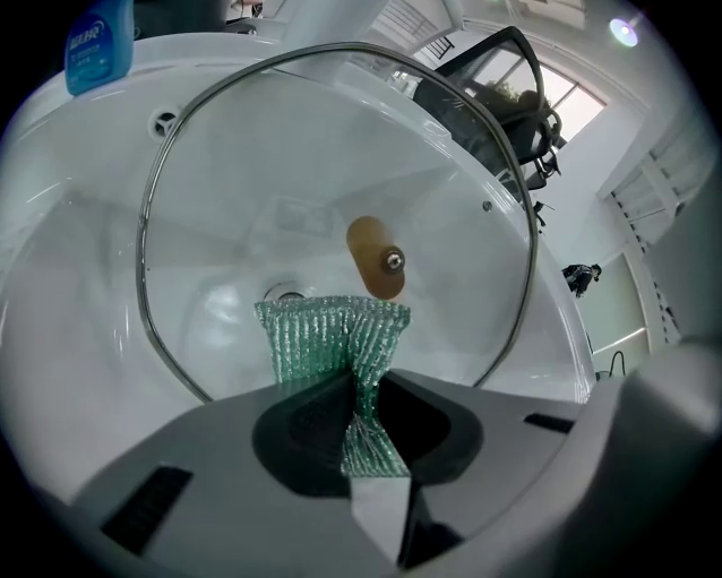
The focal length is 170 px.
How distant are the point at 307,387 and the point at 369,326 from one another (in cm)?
4.4

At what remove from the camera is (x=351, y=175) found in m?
0.146

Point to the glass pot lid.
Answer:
(271,157)

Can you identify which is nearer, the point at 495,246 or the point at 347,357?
the point at 347,357

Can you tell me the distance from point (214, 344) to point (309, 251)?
0.132 meters

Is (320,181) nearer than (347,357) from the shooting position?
No

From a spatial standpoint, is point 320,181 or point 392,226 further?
point 392,226

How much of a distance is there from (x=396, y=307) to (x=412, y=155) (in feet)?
0.538

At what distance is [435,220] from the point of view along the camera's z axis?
7.96 inches

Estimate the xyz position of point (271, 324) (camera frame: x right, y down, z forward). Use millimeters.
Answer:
(-48, 19, 84)

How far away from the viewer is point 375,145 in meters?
0.127

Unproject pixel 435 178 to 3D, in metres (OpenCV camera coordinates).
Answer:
(0.092, -0.137, 0.179)

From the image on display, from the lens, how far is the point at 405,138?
0.424 ft

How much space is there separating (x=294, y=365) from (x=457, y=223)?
22.2cm

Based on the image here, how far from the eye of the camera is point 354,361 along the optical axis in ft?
0.299

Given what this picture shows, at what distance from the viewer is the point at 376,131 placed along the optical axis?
0.379 ft

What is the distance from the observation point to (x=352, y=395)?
9.0 centimetres

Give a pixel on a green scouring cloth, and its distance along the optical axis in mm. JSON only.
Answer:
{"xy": [329, 334], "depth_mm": 92}

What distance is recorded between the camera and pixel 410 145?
13.7 cm
